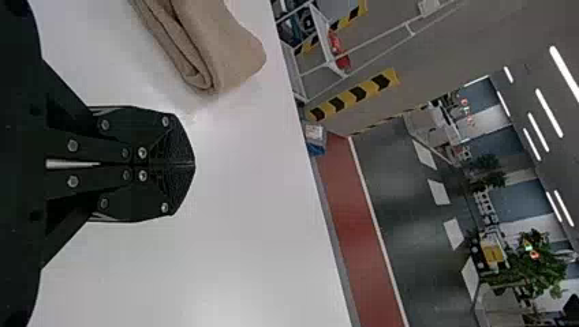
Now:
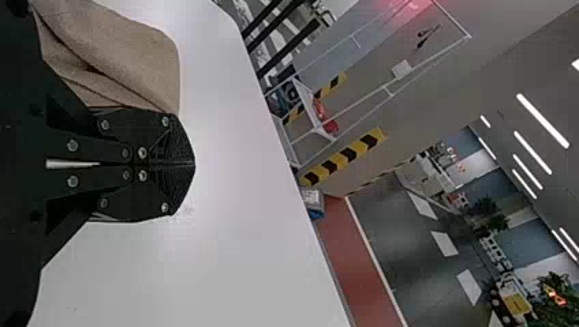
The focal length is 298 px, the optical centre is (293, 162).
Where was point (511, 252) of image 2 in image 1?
[501, 208]
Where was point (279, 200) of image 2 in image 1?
[279, 127]
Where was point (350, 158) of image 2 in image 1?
[359, 98]
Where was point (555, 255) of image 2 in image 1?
[542, 215]
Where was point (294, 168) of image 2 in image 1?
[301, 102]
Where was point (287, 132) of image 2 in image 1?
[298, 63]
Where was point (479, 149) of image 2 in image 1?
[496, 104]
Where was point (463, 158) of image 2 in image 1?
[476, 112]
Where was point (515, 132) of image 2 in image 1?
[537, 90]
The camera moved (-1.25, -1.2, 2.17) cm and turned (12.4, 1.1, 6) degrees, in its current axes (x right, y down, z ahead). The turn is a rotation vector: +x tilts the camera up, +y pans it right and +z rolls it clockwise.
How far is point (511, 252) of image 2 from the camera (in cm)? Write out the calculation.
In image 1: (501, 208)
Lens distortion: small
Corrected for the turn = (501, 208) rotated by (-12.4, -1.1, -6) degrees = (510, 253)
Parallax in x = 510 - 511 = -1 px, too small to triangulate
Estimated depth ≈ 1138.9 cm
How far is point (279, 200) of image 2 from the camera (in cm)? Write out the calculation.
In image 1: (279, 127)
Lens distortion: small
Corrected for the turn = (279, 127) rotated by (-12.4, -1.1, -6) degrees = (273, 194)
Parallax in x = 273 - 279 = -6 px, too small to triangulate
Estimated depth ≈ 55.7 cm
